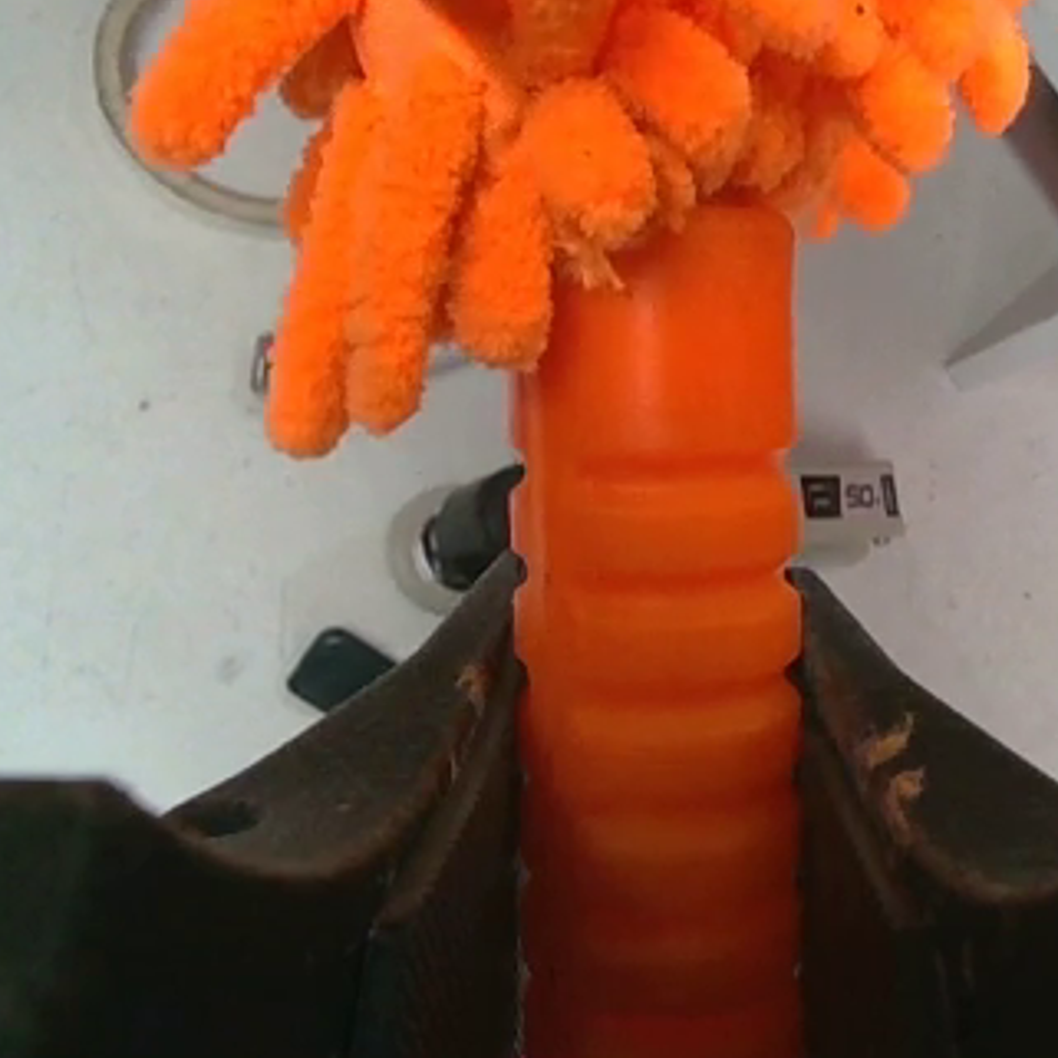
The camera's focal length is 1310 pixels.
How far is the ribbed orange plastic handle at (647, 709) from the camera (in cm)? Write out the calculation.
True size ≈ 2.2 cm
Endpoints: (525, 712), (795, 707)
Apparent size = √((795 - 525)² + (712 - 707)²) = 270 px
Depth = focal length × true size / apparent size = 1310 × 2.2 / 270 = 10.7 cm
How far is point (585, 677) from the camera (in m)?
0.104
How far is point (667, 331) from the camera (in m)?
0.102
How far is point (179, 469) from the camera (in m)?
0.349
